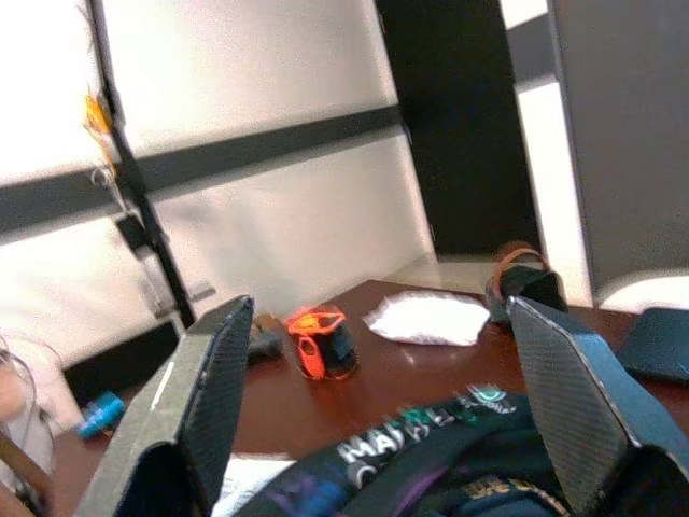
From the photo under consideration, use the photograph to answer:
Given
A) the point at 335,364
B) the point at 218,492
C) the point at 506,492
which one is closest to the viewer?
the point at 218,492

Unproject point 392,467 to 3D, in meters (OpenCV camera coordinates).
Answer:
(0.030, 0.138, 0.280)

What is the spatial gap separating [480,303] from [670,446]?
622mm

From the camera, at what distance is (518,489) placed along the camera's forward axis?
0.26 meters

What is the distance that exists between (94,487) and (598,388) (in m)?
0.08

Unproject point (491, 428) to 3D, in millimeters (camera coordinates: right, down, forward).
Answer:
(105, 128, 319)

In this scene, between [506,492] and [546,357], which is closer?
[546,357]

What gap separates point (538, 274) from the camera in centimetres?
59.1

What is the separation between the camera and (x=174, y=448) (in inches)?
2.66

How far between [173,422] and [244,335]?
3.2 centimetres

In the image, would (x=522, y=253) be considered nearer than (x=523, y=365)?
No

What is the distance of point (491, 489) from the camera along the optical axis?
0.26 m

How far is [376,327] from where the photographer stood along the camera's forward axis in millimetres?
683

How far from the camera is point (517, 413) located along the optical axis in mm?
339

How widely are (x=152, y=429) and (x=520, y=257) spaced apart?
61.9cm

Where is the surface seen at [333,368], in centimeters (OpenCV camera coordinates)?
(-1.7, 15.8, 59.6)

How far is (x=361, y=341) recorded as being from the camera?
65.6 cm

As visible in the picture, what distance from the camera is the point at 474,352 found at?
54.0cm

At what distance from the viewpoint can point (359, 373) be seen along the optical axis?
57.2cm

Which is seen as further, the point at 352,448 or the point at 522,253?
the point at 522,253

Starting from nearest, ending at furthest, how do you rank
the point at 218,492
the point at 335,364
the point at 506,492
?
the point at 218,492 < the point at 506,492 < the point at 335,364

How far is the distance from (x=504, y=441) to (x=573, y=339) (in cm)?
25.9
